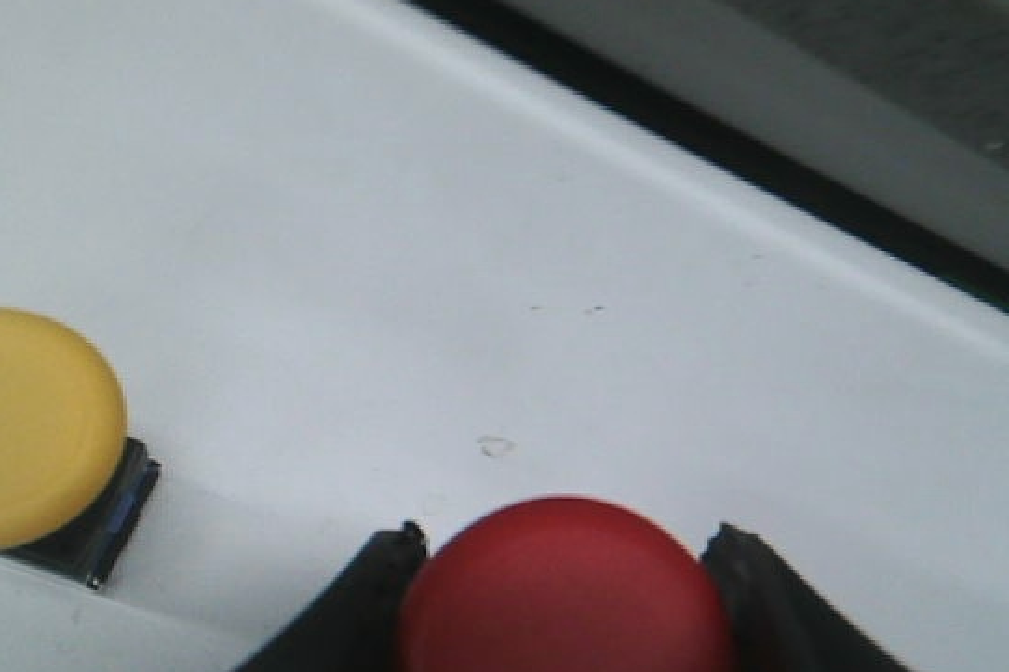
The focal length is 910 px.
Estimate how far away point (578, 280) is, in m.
0.266
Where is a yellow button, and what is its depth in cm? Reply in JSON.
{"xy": [47, 421], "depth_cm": 14.0}
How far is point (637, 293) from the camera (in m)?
0.273
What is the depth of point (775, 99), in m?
0.273
